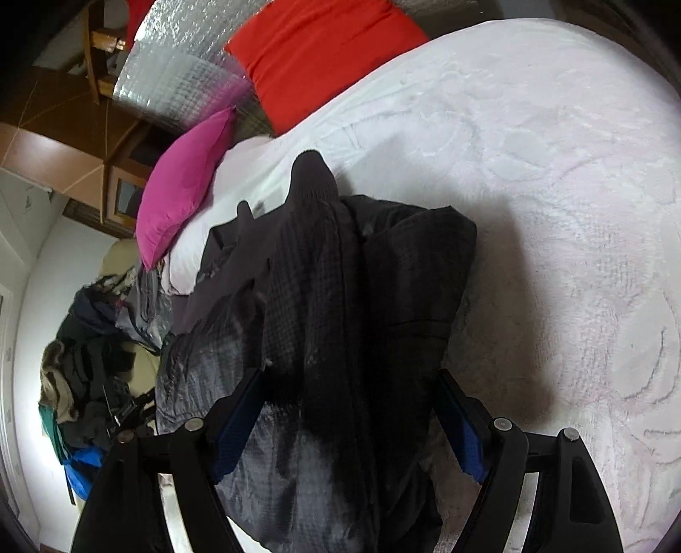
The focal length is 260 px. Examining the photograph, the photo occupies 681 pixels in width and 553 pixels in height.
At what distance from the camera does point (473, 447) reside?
6.5cm

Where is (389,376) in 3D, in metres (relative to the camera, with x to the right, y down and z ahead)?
(0.018, 0.032, 0.100)

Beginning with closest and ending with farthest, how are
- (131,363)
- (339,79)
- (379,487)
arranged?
(379,487), (339,79), (131,363)

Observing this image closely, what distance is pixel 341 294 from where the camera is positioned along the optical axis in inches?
4.31

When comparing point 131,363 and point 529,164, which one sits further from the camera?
point 131,363

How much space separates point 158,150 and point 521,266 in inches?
39.75

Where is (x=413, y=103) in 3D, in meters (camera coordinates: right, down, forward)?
(0.068, -0.194, 0.204)

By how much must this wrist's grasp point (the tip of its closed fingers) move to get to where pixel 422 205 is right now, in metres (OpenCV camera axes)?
(0.050, -0.097, 0.032)

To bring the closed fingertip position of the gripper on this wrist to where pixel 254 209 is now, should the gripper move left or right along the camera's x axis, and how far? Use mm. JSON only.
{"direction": "left", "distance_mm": 145}

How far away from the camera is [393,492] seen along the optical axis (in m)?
0.08

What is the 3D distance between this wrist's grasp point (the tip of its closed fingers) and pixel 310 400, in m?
0.04

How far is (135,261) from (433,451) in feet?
3.58

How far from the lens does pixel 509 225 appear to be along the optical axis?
0.12 m

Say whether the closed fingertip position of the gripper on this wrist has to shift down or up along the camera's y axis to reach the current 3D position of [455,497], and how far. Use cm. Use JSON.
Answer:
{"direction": "down", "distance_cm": 6.7}

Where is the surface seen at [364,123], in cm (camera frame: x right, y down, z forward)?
(2.2, -19.1, 24.5)

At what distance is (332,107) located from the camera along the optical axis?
33.5 centimetres

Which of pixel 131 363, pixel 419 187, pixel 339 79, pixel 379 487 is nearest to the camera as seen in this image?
pixel 379 487

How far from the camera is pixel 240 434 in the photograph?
0.08 meters

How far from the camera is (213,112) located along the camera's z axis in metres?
0.59

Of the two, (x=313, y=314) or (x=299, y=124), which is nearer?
(x=313, y=314)

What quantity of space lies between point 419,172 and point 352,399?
16.0cm

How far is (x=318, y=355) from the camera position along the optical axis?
0.10 meters

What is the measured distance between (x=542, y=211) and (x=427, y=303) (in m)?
0.09

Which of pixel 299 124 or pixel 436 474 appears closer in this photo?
pixel 436 474

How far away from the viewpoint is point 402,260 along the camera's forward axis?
113 millimetres

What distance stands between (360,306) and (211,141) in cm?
58.8
